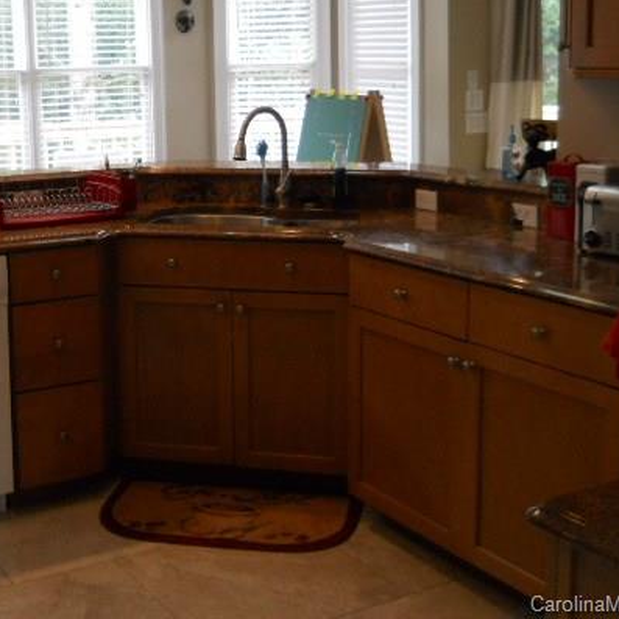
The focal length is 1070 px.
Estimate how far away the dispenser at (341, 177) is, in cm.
385.1
